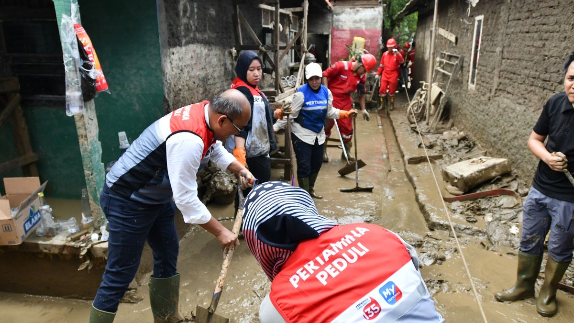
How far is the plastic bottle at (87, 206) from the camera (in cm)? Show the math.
Opposite edges: (85, 188), (86, 228)
Real size ≈ 37.2 cm
Size in the image = √((86 − 85)² + (228 − 188)²) = 40 px
Focal length ≈ 380 px
Distance = focal length × real size / size in the image = 380 × 37.2 / 40 = 353.4 cm
